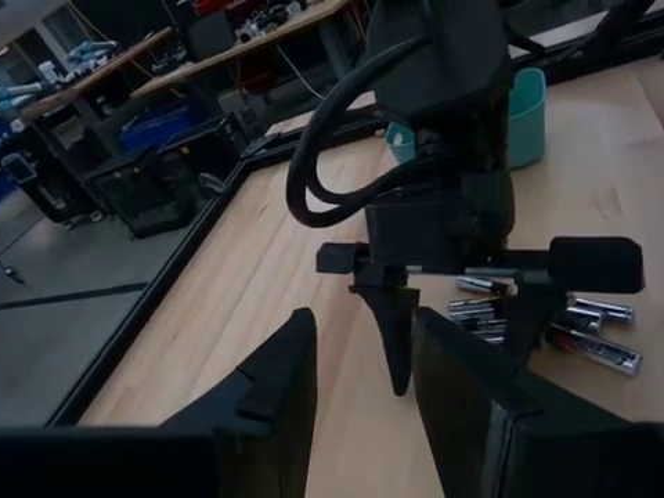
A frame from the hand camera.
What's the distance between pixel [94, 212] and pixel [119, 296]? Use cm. approx 163.0 cm
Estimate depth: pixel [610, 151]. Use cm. It's about 40.3 cm away.
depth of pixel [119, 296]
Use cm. Pixel [119, 296] sits about 251.8 cm away.
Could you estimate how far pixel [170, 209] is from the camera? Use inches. It's about 113.2 in away.
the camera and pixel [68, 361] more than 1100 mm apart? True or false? True.
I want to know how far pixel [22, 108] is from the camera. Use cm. It's about 335.7 cm away.
